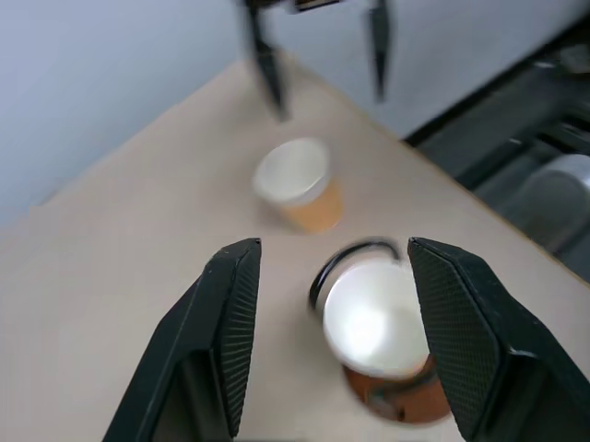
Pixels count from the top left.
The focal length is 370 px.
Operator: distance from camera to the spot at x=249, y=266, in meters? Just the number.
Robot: 0.09
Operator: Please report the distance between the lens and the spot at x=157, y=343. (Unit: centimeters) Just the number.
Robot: 6
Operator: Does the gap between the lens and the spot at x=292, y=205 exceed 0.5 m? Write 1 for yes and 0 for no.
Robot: 0
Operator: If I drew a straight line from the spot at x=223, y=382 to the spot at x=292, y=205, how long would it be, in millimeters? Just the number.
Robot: 281
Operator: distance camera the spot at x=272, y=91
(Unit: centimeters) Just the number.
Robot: 23
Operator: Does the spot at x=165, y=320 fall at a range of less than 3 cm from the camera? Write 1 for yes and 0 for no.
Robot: 0
